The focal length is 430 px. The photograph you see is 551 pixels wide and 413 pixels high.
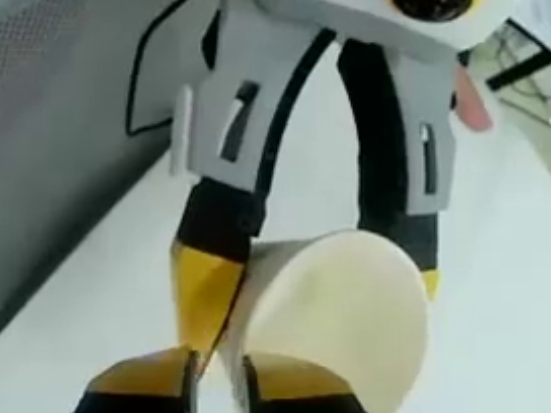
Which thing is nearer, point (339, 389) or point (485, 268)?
point (339, 389)

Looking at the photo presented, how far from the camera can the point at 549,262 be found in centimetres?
56.1

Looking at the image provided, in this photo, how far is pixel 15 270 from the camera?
0.999 feet

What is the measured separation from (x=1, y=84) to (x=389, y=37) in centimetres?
21.2

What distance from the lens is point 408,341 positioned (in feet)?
0.450

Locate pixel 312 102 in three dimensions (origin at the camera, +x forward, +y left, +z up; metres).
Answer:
(0.422, -0.039, 0.104)

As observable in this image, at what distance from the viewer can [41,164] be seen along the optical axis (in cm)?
27.4

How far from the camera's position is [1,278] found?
29.4cm

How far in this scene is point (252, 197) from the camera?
0.134 metres

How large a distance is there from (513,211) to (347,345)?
50.3cm

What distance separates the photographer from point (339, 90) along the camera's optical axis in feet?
1.432

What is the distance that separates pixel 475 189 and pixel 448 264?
0.346 ft

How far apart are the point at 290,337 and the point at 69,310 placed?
0.251m

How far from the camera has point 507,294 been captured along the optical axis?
510 mm

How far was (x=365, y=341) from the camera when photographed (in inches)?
5.32

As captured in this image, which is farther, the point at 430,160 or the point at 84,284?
the point at 84,284

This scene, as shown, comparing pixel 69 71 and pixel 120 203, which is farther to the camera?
pixel 120 203

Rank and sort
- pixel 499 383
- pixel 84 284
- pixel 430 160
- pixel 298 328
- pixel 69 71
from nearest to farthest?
pixel 298 328, pixel 430 160, pixel 69 71, pixel 84 284, pixel 499 383

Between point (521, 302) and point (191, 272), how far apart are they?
0.552 metres

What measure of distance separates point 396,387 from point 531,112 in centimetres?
225.1

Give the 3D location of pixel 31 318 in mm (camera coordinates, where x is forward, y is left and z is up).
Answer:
(296, 191, -95)

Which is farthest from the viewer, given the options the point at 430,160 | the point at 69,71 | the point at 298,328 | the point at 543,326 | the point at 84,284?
the point at 543,326

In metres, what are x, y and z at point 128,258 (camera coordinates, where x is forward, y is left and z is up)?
(0.334, 0.118, -0.044)
